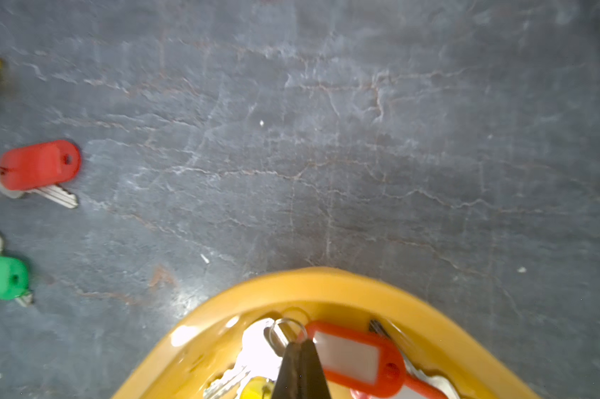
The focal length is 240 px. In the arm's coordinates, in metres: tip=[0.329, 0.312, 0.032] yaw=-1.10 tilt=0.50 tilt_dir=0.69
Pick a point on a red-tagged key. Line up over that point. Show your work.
Red-tagged key: at (42, 164)
Where the gripper would land: (306, 321)
Error right in the picture: about -0.148 m
Error up in the picture: about 0.074 m
Picture right, in the arm's axes = (cos(yaw), sin(yaw)) = (cos(-1.10), sin(-1.10)) = (0.454, -0.891)
Picture up, in the arm's axes = (-sin(yaw), cos(yaw)) = (0.891, 0.454)
Move = error right * picture right + error up * picture up = -0.148 * (0.454, -0.891) + 0.074 * (0.891, 0.454) = (-0.001, 0.165) m
Goal = tip + move = (0.329, 0.312) + (-0.001, 0.165) = (0.328, 0.477) m
Distance to move = sqrt((-0.001)^2 + 0.165^2) = 0.165 m
Lined up before moving (within 0.02 m)? 0.165 >= 0.02, so no
